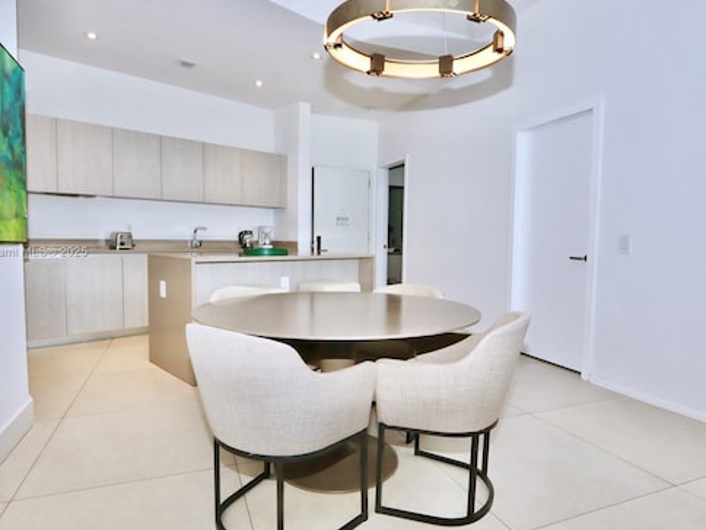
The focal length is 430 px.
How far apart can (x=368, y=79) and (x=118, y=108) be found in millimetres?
2686

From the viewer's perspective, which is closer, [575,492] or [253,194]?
[575,492]

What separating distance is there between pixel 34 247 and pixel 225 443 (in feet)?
12.1

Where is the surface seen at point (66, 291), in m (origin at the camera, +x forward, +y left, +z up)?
(4.01, 2.61, -0.23)

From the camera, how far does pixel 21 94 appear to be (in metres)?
2.31

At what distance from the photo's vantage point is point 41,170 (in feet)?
12.9

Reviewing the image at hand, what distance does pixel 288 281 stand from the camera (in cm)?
348

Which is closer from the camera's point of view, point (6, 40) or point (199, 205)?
point (6, 40)

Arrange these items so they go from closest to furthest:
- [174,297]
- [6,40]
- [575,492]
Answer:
[575,492] < [6,40] < [174,297]

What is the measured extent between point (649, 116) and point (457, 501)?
8.49ft

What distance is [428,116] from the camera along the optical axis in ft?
16.4

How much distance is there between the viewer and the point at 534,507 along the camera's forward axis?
1.67m

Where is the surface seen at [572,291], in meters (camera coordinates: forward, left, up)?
(3.32, -1.73, -0.20)

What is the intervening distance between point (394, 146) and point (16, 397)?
15.6 ft

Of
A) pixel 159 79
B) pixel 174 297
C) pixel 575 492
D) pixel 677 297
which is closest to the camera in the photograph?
pixel 575 492

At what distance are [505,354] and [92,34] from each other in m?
4.12

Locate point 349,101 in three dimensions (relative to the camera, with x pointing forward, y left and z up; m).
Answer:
(5.22, 0.04, 2.02)

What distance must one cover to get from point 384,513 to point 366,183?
194 inches

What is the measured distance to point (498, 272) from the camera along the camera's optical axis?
4.02m

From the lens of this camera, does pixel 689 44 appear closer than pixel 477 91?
Yes

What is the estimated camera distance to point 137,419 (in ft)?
8.23

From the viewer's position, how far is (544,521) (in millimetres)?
1589

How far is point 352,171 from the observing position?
5979 millimetres
